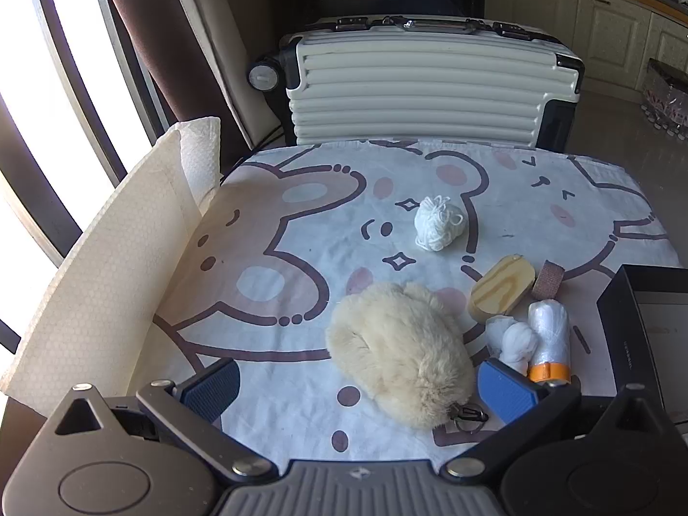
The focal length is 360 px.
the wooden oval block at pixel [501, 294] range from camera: 35.2 centimetres
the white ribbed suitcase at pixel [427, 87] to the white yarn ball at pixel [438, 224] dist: 25.1 centimetres
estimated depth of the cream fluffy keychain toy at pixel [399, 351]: 27.4 centimetres
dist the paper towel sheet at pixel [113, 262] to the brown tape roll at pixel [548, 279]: 46.5 centimetres
